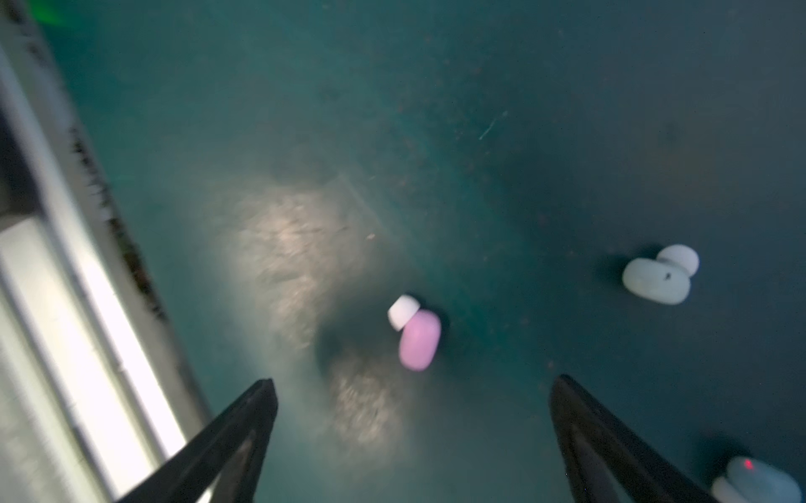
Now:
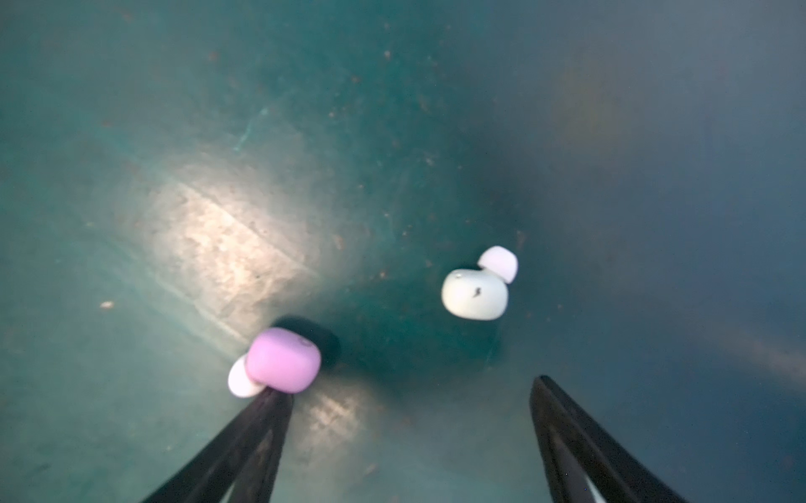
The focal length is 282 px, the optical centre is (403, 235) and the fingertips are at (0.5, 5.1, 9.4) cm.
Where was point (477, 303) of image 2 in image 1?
[665, 285]
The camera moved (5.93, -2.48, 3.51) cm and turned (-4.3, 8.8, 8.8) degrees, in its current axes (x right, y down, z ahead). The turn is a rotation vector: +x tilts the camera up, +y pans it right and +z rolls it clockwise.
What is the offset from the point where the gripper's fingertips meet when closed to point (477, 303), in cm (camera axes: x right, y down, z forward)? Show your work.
Same point in image 1: (665, 285)
Lens distortion: small
Corrected for the turn = (665, 285) rotated by (4.3, -8.8, -8.8) degrees = (595, 226)
Shift in x = 595 − 477 = 118 px
Pixels from centre = 595 − 403 = 192 px
Depth = (focal length × move right − pixels from centre × move ahead) / shift = (282 × 5.93 − 192 × 3.51) / 118 = (1672.26 − 673.92) / 118 = 998.34 / 118 = 8.5 cm
Right of the camera = (x − centre x) × depth / focal length = (477 − 403) × 8.5 / 282 = 2.2 cm
Down from the camera = (y − centre y) × depth / focal length = (303 − 235) × 8.5 / 282 = 2.0 cm
From the fingertips = (right, down, depth) − fingertips = (2.2, 2.0, 8.5) − (0.5, 5.1, 9.4) = (1.7, -3.1, -0.9) cm
Between the fingers? no
